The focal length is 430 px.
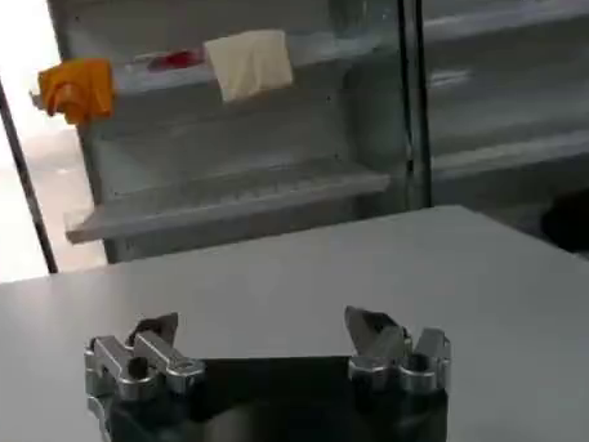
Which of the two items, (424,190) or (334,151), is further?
(334,151)

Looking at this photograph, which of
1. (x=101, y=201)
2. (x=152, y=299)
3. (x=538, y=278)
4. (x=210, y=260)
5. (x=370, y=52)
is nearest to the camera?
(x=538, y=278)

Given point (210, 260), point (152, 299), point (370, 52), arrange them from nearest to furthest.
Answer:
point (152, 299), point (210, 260), point (370, 52)

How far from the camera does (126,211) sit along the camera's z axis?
1240mm

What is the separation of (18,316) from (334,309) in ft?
1.23

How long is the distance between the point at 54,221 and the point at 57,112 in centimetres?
79.5

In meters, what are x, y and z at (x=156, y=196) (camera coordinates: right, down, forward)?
(-0.451, -0.079, 1.360)

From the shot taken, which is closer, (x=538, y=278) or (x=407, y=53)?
(x=538, y=278)

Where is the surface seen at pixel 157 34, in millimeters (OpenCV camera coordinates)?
(-460, -627, 1407)

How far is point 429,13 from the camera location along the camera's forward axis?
4.823ft

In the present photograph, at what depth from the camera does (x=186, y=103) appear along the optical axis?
1.43 m

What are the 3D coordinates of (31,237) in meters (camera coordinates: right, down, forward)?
(-1.119, 0.071, 1.710)

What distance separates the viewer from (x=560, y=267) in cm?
43.5

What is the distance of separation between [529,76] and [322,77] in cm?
73.3

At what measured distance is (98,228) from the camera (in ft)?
3.71

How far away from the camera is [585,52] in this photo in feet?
5.21

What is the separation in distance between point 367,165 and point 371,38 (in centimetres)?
39.1

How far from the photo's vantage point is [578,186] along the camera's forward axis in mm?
1672

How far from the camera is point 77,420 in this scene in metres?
0.29

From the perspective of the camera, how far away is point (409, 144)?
1093 mm

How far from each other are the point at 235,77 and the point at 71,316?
2.608ft

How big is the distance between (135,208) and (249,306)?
3.138 ft
